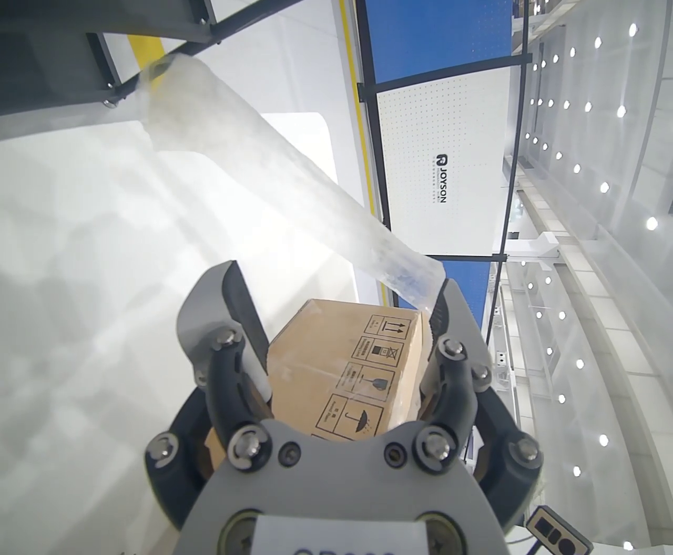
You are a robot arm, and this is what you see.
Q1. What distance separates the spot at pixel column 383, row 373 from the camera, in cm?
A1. 23.4 centimetres

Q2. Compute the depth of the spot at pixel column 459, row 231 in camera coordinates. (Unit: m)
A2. 2.300 metres

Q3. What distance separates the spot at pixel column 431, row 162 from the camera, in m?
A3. 2.069 metres

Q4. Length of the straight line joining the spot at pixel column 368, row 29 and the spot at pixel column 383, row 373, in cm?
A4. 241.2 centimetres

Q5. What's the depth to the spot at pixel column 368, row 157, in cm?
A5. 220.1 centimetres

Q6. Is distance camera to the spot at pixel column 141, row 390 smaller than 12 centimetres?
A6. Nope

